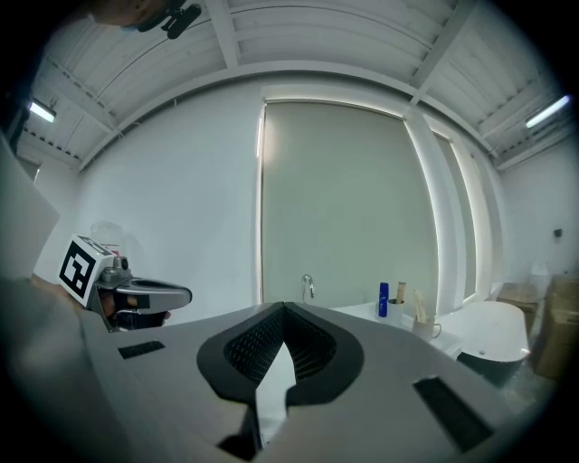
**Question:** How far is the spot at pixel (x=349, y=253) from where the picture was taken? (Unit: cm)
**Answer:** 81.9 cm

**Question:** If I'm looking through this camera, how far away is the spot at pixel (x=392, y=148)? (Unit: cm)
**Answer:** 94.6 cm

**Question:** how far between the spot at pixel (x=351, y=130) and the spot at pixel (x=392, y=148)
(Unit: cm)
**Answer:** 41.7 cm

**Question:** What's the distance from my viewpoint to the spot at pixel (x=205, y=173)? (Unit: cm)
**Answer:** 68.9 cm

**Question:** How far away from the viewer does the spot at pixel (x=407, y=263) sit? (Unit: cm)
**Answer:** 81.8 cm

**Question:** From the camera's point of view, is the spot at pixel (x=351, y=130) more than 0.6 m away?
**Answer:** yes

